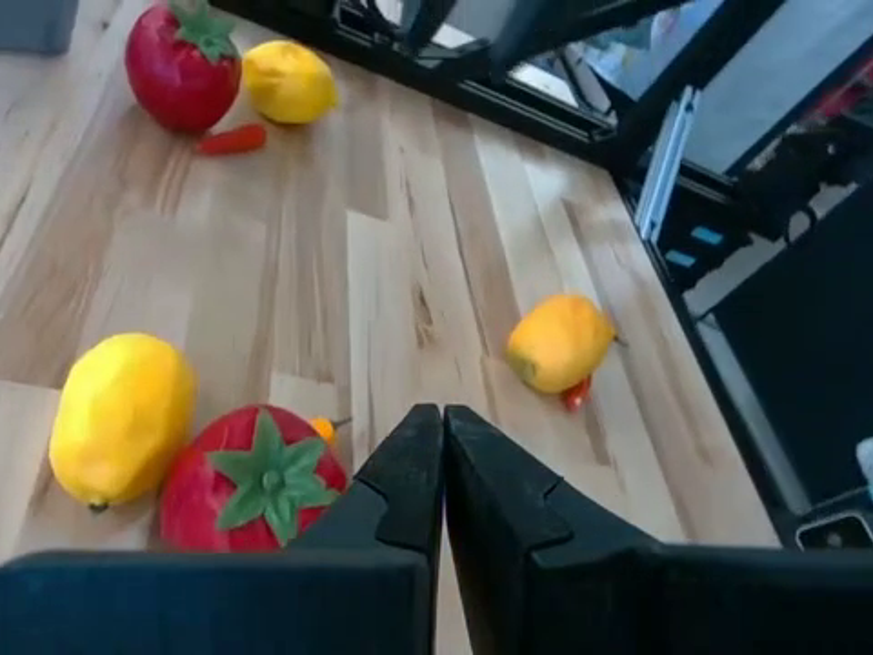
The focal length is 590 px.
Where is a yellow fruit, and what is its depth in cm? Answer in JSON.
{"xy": [128, 392], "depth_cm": 21.2}
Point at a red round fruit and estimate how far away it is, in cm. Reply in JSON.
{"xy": [180, 51], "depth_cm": 33.2}
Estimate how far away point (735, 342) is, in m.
2.137
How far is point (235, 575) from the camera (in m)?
0.035
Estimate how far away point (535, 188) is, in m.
0.542
